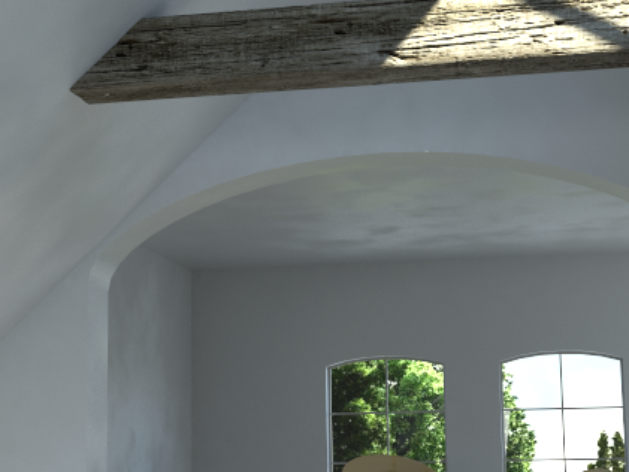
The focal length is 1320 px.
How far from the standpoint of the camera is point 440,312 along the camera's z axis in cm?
1058

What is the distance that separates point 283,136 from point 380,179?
2.06 meters

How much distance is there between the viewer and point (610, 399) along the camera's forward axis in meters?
10.3

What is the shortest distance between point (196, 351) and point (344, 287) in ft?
4.38

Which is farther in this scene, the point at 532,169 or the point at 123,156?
the point at 532,169

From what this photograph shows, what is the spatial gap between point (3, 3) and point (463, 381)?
7.17 m

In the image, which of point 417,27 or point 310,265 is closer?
point 417,27

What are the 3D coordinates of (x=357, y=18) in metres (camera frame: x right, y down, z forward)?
(0.14, -0.71, 4.34)

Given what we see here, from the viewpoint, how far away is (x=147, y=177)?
18.2 ft

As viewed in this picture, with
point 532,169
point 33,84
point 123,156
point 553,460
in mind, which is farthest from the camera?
point 553,460

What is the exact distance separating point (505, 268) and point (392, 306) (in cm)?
96

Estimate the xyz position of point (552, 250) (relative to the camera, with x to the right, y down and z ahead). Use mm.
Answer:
(1836, 111, 10234)

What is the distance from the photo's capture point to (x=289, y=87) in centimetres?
451

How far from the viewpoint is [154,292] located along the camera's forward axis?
32.8 feet

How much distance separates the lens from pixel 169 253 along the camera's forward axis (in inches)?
397

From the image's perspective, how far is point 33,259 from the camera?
533 centimetres

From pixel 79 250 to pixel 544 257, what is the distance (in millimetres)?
5636

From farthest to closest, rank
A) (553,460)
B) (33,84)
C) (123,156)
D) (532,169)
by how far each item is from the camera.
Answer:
(553,460), (532,169), (123,156), (33,84)

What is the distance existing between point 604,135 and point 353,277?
5.49 meters

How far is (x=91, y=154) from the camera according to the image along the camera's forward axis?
4999mm

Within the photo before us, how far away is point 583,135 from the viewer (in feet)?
17.7

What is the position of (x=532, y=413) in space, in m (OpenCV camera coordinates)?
(1.72, 1.40, 10.41)

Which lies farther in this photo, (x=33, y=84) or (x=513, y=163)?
(x=513, y=163)
